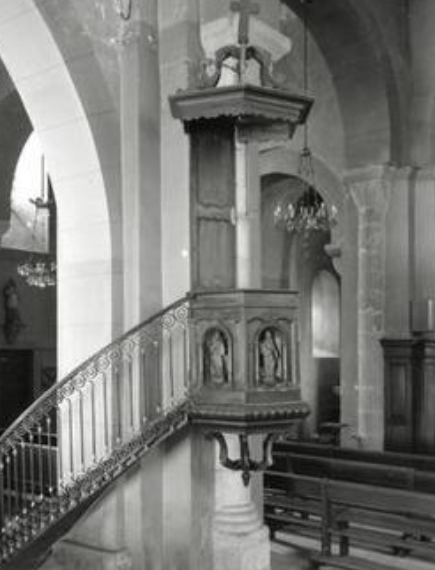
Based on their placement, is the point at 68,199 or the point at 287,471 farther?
the point at 287,471

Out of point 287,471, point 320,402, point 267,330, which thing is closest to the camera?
point 267,330

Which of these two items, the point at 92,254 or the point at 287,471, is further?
the point at 287,471

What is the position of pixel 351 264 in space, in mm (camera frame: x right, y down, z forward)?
(2013, -316, 12048)

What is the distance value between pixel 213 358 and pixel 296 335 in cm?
76

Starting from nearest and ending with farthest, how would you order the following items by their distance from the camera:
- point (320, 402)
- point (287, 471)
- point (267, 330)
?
point (267, 330) < point (287, 471) < point (320, 402)

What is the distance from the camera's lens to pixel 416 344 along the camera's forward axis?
450 inches

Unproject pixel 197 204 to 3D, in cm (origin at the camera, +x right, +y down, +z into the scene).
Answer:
(-18, -71, 695)

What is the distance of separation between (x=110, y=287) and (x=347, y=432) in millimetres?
6137

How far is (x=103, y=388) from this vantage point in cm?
687

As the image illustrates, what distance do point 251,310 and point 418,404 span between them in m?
6.02

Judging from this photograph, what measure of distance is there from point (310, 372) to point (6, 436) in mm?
13087

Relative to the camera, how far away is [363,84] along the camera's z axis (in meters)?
11.6

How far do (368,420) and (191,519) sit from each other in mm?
5663

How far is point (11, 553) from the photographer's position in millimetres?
6886

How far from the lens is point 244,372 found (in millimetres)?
6244

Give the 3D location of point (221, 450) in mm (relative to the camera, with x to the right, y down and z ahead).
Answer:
(32, 1346, 6559)

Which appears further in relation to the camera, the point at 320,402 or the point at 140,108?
the point at 320,402

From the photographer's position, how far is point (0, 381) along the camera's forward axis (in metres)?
14.9

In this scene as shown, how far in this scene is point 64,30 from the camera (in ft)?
22.2

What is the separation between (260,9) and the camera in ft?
22.9

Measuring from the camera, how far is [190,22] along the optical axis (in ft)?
22.8

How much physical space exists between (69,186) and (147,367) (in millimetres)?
1797
